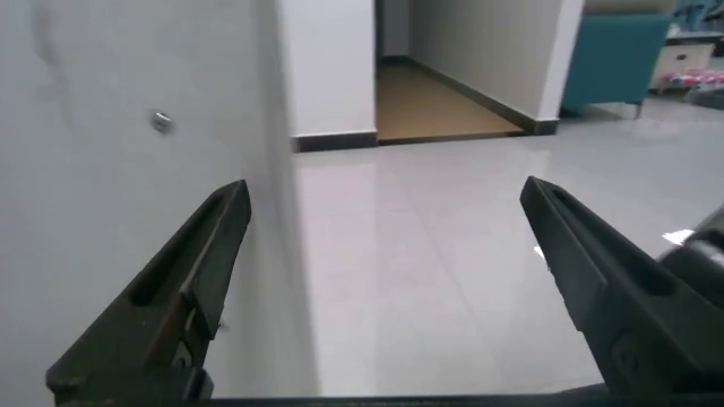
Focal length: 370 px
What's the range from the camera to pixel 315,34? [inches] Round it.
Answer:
63 inches.
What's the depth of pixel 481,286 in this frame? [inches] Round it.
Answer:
It's about 39 inches away.
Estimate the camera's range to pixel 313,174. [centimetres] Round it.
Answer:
Estimated at 156 centimetres.
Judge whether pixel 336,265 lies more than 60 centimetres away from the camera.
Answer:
Yes.
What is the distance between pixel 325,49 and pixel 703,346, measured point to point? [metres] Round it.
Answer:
~1.71 metres
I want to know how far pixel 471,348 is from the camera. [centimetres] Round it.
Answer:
Maybe 81 centimetres.
